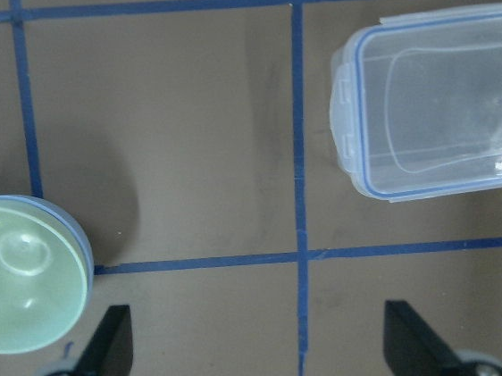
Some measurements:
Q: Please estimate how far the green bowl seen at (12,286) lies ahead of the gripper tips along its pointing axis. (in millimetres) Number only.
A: 230
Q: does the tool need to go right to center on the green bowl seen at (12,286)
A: no
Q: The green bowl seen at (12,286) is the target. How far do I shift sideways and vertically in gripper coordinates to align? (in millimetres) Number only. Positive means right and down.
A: (-216, 88)
